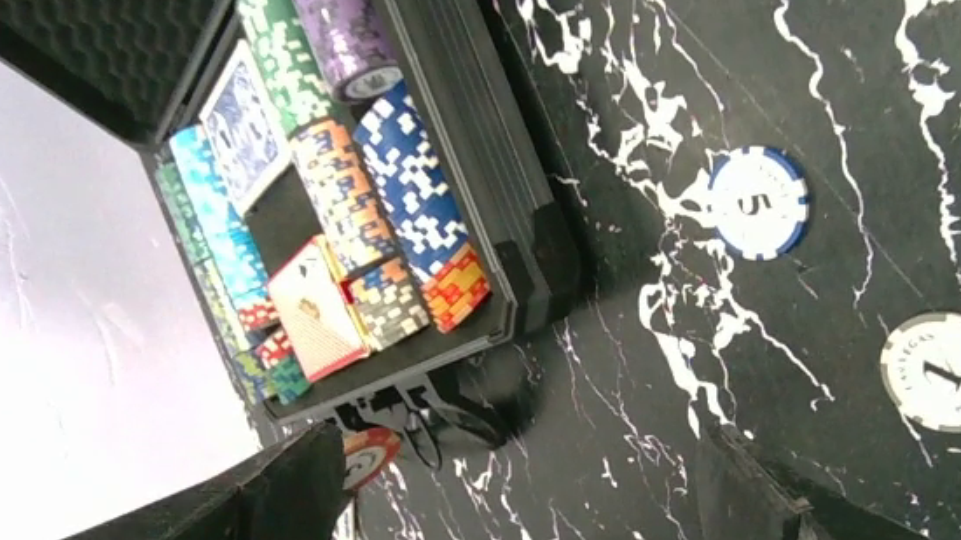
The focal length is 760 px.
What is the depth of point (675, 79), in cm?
27.6
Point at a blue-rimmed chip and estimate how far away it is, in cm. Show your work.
Position in the image: (757, 186)
Edges: (760, 147), (760, 259)
Size in the image = 259 - 147 = 112 px
Actual size ≈ 3.9 cm
Distance from the camera = focal length * actual size / size in the image = 760 * 3.9 / 112 = 26.5 cm
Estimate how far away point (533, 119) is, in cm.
33.5
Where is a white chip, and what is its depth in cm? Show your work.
Position in the image: (947, 362)
Edges: (948, 313), (948, 432)
Size in the image = 432 - 313 = 119 px
Actual size ≈ 3.9 cm
Distance from the camera = focal length * actual size / size in the image = 760 * 3.9 / 119 = 24.9 cm
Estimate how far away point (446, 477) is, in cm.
49.9
